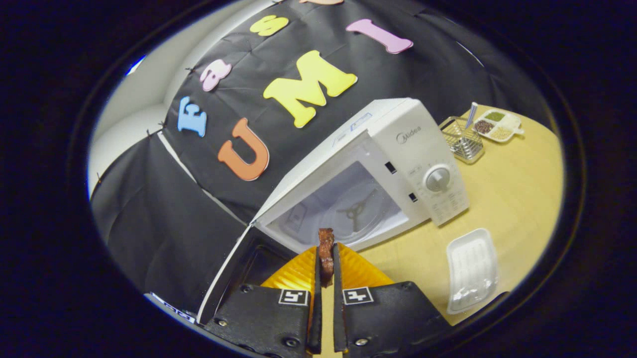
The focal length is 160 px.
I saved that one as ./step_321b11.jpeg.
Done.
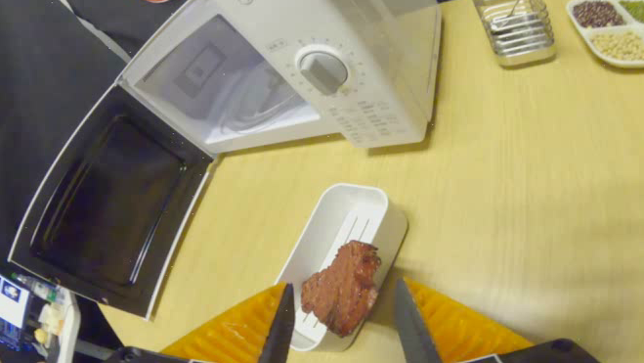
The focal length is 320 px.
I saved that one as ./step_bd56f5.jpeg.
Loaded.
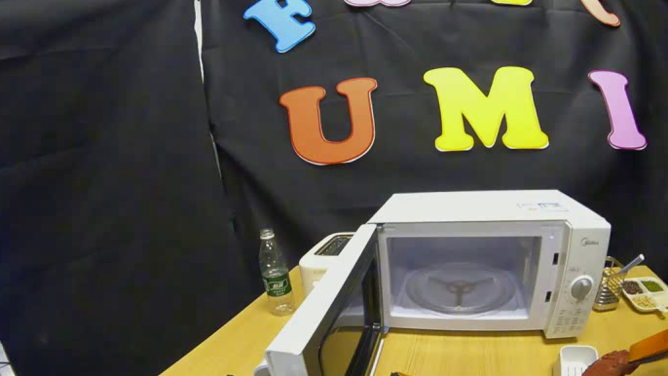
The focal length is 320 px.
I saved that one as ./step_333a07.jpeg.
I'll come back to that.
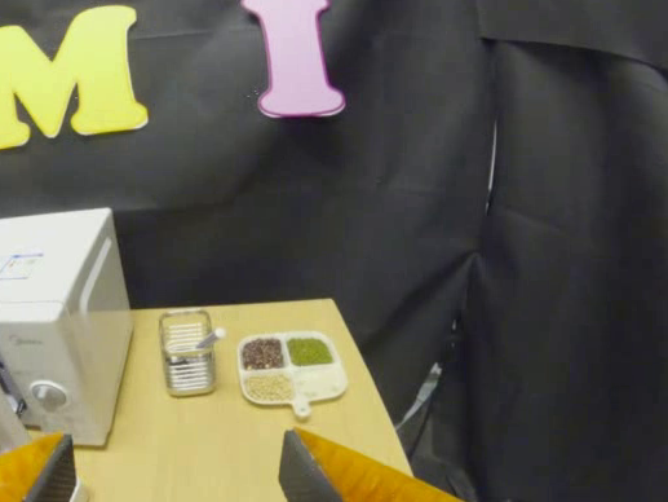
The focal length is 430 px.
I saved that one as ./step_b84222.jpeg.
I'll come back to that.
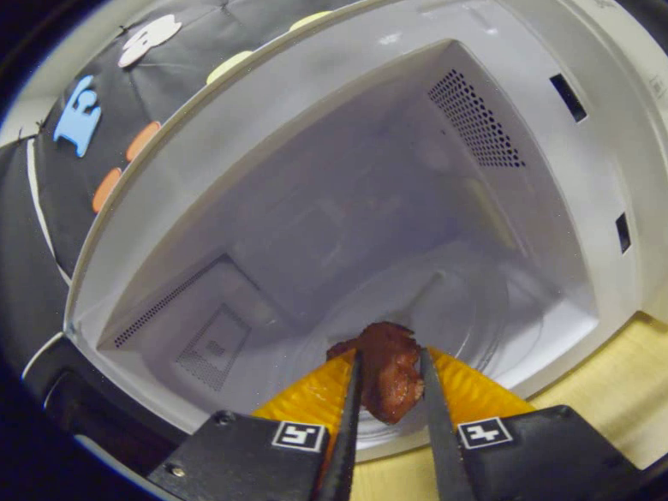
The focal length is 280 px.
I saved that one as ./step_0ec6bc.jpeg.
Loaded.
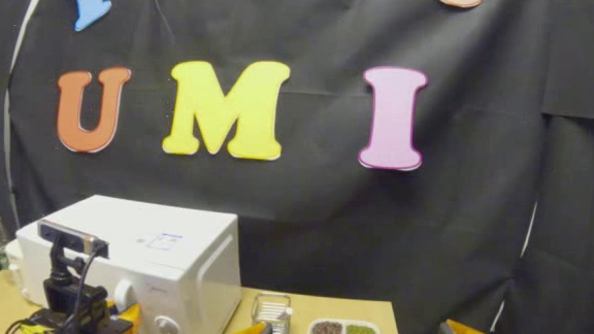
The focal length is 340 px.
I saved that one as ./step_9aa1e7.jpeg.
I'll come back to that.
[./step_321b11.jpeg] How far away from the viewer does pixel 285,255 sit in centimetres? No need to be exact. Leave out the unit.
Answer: 35
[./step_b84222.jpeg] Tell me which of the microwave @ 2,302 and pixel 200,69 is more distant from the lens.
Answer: pixel 200,69
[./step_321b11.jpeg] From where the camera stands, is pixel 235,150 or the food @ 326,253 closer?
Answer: food @ 326,253
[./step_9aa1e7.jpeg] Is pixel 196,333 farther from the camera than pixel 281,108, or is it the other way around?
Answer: pixel 281,108
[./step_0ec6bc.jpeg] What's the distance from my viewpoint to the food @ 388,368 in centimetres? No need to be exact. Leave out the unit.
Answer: 12
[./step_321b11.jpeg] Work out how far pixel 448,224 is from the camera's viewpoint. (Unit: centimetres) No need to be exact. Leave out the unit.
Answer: 25
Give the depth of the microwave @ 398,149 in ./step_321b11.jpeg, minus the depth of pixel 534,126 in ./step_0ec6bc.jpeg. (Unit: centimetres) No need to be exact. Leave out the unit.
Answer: 10
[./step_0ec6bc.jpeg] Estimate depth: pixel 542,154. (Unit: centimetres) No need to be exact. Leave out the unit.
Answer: 8
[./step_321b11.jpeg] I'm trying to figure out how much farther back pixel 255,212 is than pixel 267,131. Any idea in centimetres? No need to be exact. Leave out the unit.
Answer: 27
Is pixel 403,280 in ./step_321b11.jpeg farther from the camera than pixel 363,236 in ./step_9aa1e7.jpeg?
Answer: No
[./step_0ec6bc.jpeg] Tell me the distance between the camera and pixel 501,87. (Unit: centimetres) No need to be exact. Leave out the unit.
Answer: 7
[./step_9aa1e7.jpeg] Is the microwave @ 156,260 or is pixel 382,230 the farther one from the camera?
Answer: pixel 382,230
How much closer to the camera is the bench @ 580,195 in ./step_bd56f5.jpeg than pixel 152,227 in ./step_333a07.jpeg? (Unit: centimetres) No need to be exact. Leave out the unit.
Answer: 60
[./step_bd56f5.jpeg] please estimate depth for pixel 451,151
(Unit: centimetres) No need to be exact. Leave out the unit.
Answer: 30
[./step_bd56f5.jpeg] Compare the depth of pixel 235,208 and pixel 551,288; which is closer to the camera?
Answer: pixel 551,288
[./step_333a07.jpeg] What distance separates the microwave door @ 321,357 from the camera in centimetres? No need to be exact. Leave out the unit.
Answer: 22
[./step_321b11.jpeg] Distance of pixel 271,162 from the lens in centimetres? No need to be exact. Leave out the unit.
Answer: 79
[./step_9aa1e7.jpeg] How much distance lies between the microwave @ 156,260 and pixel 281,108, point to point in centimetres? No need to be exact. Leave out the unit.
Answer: 58
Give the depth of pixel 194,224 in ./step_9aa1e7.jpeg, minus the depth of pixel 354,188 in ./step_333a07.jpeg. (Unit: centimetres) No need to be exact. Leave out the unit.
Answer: -24
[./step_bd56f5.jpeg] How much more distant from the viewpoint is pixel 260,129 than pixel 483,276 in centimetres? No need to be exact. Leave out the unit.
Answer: 25
